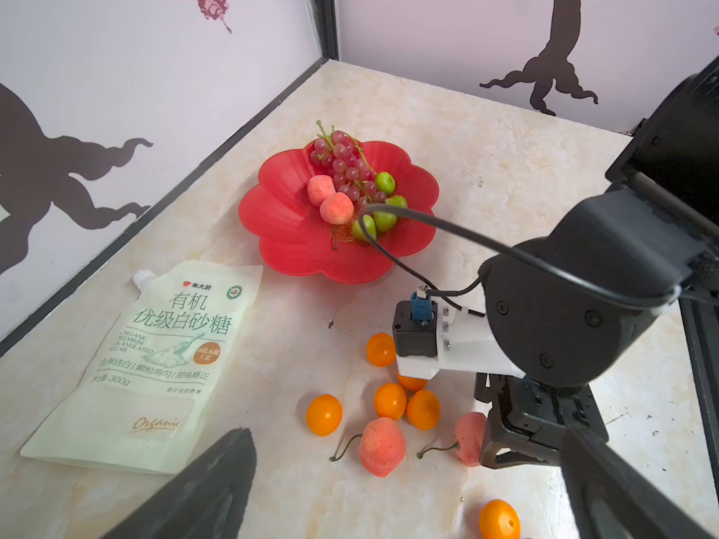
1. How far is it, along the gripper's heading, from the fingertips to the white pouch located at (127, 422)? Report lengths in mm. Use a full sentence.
Along where the gripper points, the separation between its tips and the white pouch located at (127, 422) is 135 mm.
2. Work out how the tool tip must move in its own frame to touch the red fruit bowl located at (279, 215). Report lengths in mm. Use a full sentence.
It's 164 mm to the left, 55 mm down and 360 mm forward.
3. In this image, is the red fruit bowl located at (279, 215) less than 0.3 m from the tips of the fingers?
no
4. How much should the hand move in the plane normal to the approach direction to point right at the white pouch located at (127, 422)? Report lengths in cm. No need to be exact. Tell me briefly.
It's 24 cm to the left and 16 cm down.
